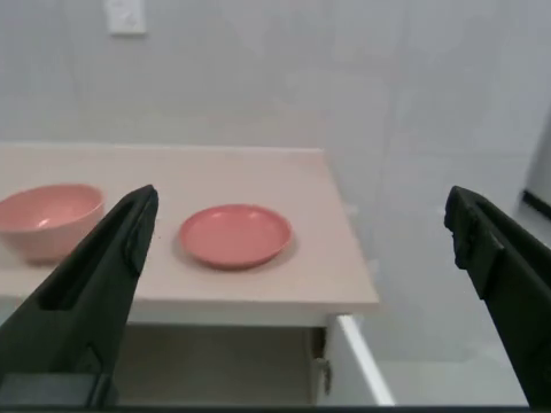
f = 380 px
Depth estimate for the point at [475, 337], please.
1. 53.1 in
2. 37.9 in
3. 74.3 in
1
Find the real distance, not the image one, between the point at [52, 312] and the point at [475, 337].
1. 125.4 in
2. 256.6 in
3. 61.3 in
3
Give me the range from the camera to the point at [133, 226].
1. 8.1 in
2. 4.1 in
2
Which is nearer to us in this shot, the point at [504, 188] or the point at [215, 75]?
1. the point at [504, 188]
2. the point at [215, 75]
2
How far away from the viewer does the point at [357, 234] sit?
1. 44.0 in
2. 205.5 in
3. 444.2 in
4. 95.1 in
1
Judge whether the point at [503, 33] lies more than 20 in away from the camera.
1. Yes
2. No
1
